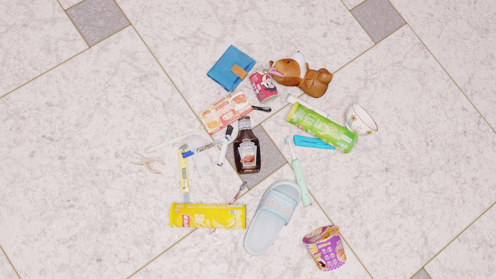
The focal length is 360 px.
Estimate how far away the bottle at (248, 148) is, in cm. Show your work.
Opposite edges: (244, 116), (248, 173)
Actual span parallel to the image plane ≈ 17.7 cm
Span in the image = √((248 - 244)² + (173 - 116)²) = 57 px
Depth = focal length × actual span / span in the image = 360 × 17.7 / 57 = 111.8 cm
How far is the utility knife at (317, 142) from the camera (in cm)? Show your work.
Opposite edges: (294, 142), (335, 148)
Actual span parallel to the image plane ≈ 13.1 cm
Span in the image = √((335 - 294)² + (148 - 142)²) = 41 px
Depth = focal length × actual span / span in the image = 360 × 13.1 / 41 = 115.0 cm
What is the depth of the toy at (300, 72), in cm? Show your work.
Opposite edges: (269, 61), (328, 84)
Actual span parallel to the image plane ≈ 19.7 cm
Span in the image = √((328 - 269)² + (84 - 61)²) = 63 px
Depth = focal length × actual span / span in the image = 360 × 19.7 / 63 = 112.6 cm
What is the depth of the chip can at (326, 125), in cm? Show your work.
Opposite edges: (290, 110), (354, 145)
Actual span parallel to the image plane ≈ 22.4 cm
Span in the image = √((354 - 290)² + (145 - 110)²) = 73 px
Depth = focal length × actual span / span in the image = 360 × 22.4 / 73 = 110.5 cm
